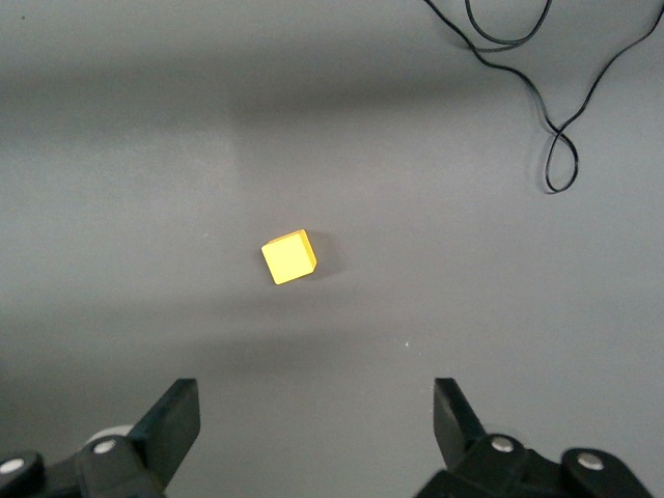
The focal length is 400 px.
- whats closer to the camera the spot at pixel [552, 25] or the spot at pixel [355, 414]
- the spot at pixel [552, 25]
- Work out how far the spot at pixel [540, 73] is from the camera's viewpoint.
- about 485 mm
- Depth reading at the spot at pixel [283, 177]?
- about 522 mm
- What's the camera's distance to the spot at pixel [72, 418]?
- about 596 mm
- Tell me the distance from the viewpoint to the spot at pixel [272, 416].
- about 579 mm
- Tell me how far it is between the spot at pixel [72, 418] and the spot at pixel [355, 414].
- about 425 mm
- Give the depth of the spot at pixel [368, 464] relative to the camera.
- about 584 mm
